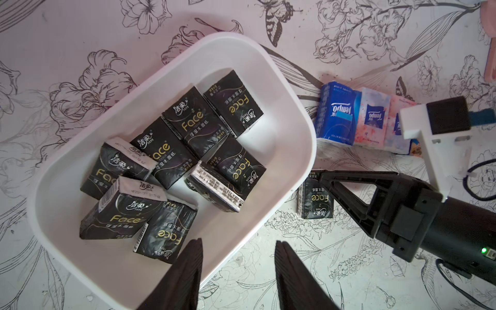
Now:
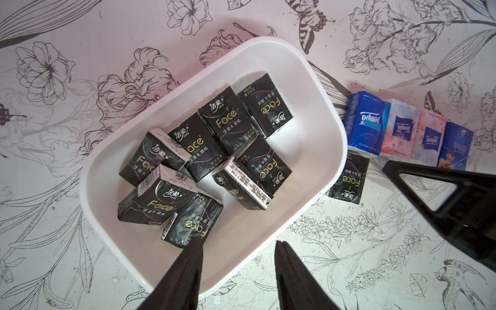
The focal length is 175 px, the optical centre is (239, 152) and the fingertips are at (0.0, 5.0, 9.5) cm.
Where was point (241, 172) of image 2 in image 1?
[209, 175]
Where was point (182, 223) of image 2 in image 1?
[153, 233]
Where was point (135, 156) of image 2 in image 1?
[94, 169]
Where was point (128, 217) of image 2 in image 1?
[91, 234]
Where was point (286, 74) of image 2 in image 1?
[250, 70]
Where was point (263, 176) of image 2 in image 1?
[236, 176]
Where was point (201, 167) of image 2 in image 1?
[169, 173]
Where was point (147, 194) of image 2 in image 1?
[108, 209]
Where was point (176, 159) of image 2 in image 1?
[138, 168]
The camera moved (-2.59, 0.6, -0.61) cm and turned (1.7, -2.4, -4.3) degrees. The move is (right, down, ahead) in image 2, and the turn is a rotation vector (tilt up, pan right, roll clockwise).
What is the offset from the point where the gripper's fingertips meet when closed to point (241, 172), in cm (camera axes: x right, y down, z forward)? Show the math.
Match in image 1: (209, 175)
Lens distortion: small
With the camera's turn undone = (209, 175) rotated by (-1.7, 2.4, 4.3) degrees = (215, 178)
Shift in x = 215 − 241 = -26 px
Pixels from centre = 215 − 239 = -24 px
Depth = (focal length × move right − pixels from centre × move ahead) / shift = (175 × (-2.59) − (-24) × (-0.61)) / (-26) = (-453.25 − 14.64) / (-26) = -467.89 / (-26) = 18.0 cm
Right of the camera ≈ 0.1 cm
Down from the camera ≈ 1.9 cm
Offset = (right, down, depth) − fingertips = (0.1, 1.9, 18.0) − (0.0, 5.0, 9.5) = (0.1, -3.1, 8.5) cm
Would the fingertips close on that exact spot? no
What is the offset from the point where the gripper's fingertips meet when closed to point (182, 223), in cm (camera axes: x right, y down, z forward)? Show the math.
Match in image 1: (153, 233)
Lens distortion: small
With the camera's turn undone = (153, 233) rotated by (-1.7, 2.4, 4.3) degrees = (155, 231)
Shift in x = 155 − 182 = -27 px
Pixels from centre = 155 − 239 = -84 px
Depth = (focal length × move right − pixels from centre × move ahead) / shift = (175 × (-2.59) − (-84) × (-0.61)) / (-27) = (-453.25 − 51.24) / (-27) = -504.49 / (-27) = 18.7 cm
Right of the camera ≈ -6.2 cm
Down from the camera ≈ 7.1 cm
Offset = (right, down, depth) − fingertips = (-6.2, 7.1, 18.7) − (0.0, 5.0, 9.5) = (-6.2, 2.1, 9.2) cm
Would the fingertips close on that exact spot? no
